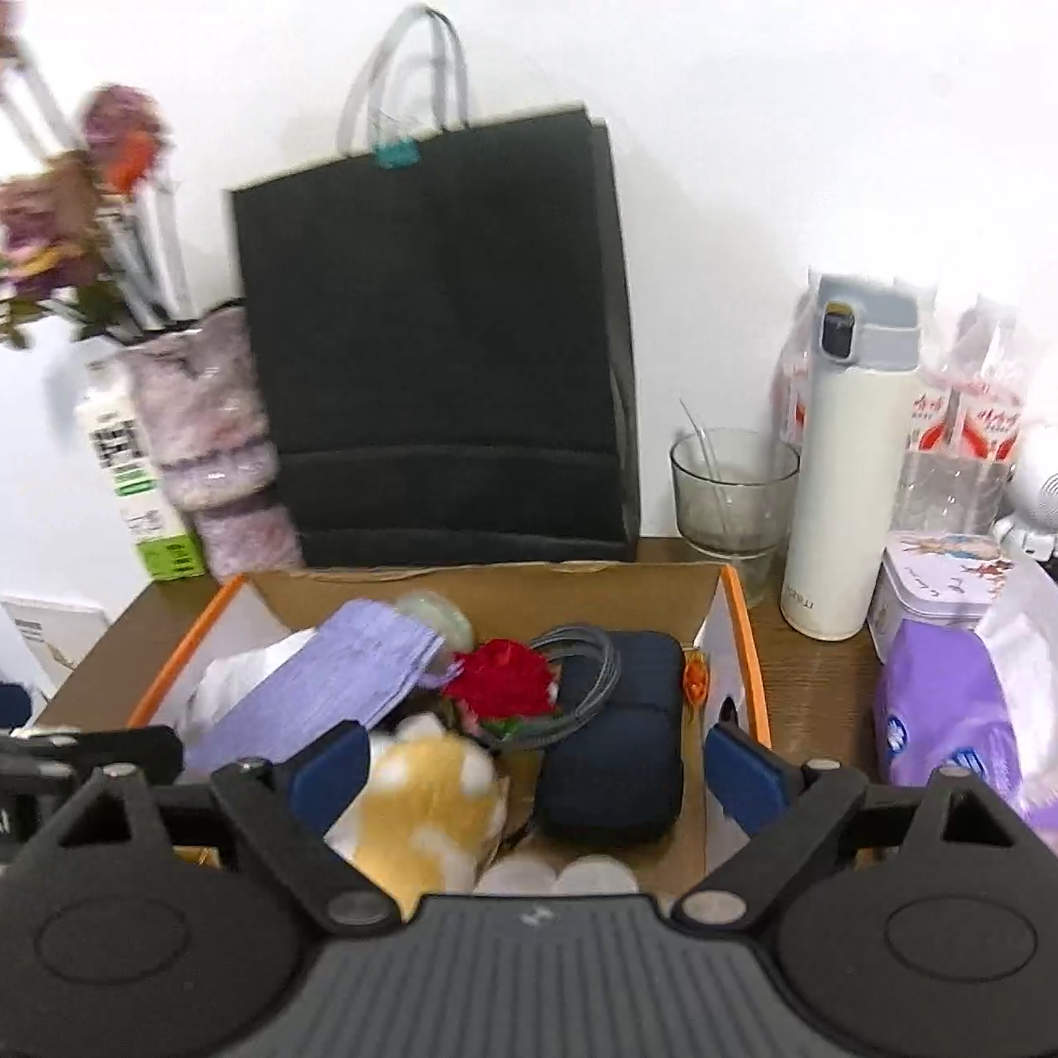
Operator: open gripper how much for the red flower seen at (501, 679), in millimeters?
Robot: 60
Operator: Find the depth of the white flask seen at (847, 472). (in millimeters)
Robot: 307
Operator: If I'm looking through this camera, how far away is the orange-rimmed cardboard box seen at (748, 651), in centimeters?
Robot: 28.1
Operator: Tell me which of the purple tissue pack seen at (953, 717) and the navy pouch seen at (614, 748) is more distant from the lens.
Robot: navy pouch
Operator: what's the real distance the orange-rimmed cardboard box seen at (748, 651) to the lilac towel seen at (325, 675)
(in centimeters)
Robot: 22.1
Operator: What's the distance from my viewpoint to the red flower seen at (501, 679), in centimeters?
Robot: 31.0
